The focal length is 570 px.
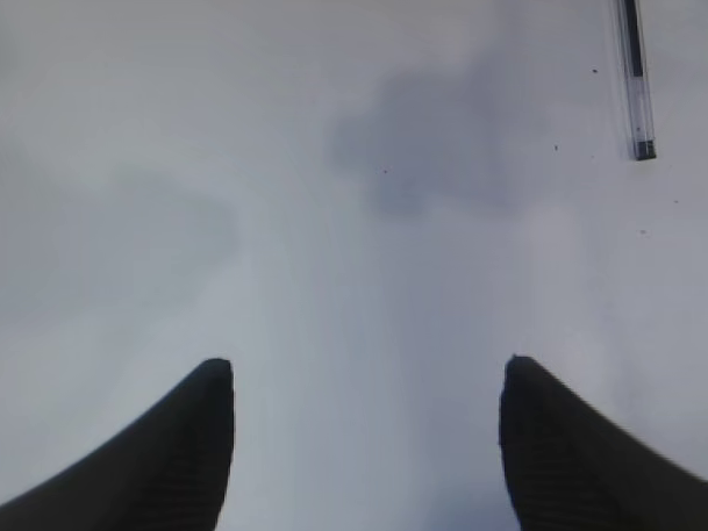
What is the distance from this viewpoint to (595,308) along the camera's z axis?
27.7 cm

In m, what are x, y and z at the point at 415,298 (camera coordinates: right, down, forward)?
(0.029, 0.015, 0.272)

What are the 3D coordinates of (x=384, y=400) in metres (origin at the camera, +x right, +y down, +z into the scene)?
(0.014, 0.064, 0.273)

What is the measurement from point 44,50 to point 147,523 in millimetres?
246

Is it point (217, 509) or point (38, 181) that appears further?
point (38, 181)

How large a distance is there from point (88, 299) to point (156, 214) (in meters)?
0.049

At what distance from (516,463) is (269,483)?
18.8 centimetres

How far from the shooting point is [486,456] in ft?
0.912

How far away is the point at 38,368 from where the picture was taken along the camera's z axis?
262 mm

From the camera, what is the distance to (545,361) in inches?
10.91

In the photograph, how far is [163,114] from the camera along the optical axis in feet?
0.852

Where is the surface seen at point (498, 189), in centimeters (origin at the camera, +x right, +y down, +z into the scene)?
(6.9, -3.6, 27.1)

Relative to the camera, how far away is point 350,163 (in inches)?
10.48

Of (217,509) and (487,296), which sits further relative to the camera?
(487,296)

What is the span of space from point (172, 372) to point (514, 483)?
0.192 meters

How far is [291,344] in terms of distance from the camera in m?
0.269

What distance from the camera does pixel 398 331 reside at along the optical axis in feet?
0.892

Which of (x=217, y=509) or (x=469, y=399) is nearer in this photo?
(x=217, y=509)

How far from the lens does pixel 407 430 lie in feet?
0.901

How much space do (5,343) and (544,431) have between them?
250 millimetres

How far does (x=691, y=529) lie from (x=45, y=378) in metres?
0.266
